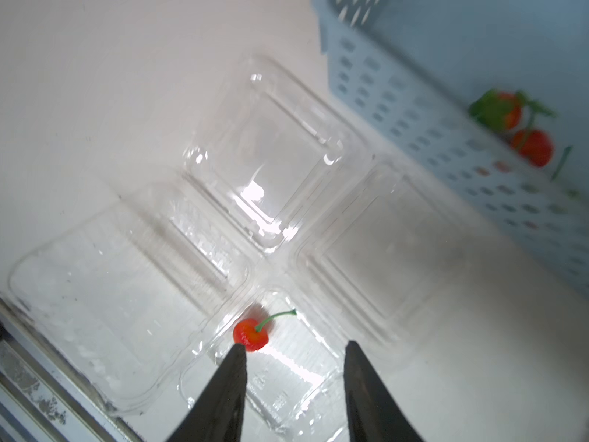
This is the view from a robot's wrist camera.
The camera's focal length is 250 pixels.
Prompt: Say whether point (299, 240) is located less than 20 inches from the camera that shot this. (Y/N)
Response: Y

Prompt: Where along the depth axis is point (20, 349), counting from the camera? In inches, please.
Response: ~8.4 inches

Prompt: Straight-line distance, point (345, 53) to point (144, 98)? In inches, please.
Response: ~6.7 inches

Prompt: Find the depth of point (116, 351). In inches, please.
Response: ~8.1 inches

